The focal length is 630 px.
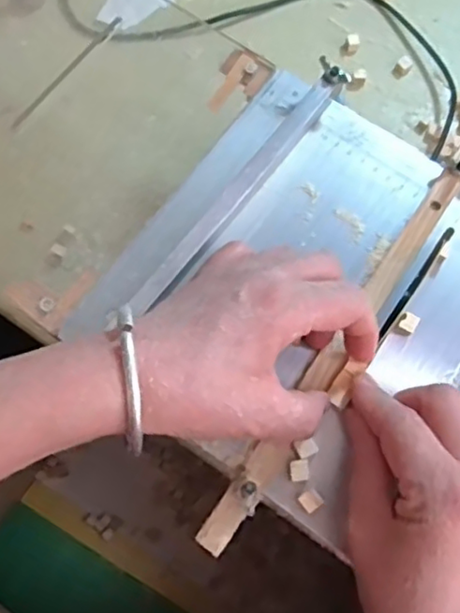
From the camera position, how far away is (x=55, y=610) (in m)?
0.656

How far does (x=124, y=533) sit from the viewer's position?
68.7 centimetres

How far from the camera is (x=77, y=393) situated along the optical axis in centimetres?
26.9

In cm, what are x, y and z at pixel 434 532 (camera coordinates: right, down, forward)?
(8.4, 9.3, 26.7)

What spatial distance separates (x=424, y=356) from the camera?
0.363 meters

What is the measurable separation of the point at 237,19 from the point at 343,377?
33.5 cm

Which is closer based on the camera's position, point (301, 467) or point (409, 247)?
point (301, 467)

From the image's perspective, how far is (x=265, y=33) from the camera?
1.709 feet

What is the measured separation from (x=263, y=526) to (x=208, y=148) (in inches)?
17.93

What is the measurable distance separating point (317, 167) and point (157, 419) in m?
0.197

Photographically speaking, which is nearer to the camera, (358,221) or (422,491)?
(422,491)

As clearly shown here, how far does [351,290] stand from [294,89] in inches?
6.39

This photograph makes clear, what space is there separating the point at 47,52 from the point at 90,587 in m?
0.516

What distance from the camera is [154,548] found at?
0.684m

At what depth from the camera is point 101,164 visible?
393 mm

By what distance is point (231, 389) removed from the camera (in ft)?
0.930

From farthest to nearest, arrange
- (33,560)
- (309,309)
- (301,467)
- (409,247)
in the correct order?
(33,560)
(409,247)
(301,467)
(309,309)

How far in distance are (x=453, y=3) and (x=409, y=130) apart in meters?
0.137

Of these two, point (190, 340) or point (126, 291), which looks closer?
point (190, 340)

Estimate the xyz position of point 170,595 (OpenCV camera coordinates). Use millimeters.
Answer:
(-60, 294, 671)

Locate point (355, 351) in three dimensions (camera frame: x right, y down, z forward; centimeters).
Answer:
(6.7, 2.4, 34.0)

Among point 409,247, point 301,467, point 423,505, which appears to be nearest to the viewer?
point 423,505

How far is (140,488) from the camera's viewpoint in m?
0.708
